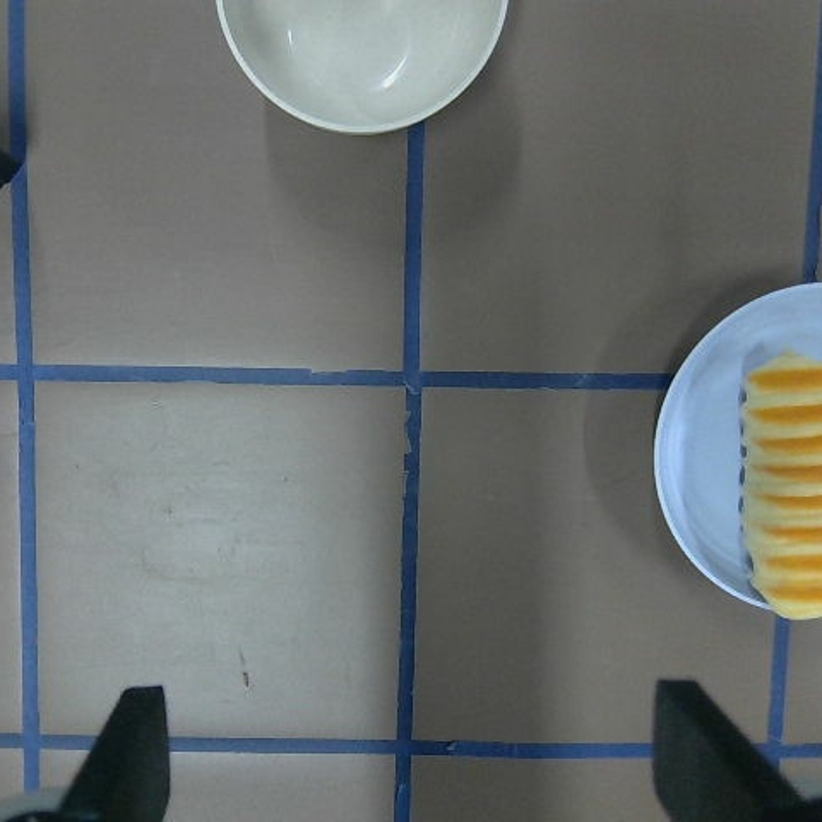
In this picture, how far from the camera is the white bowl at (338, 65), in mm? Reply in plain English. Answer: Approximately 469 mm.
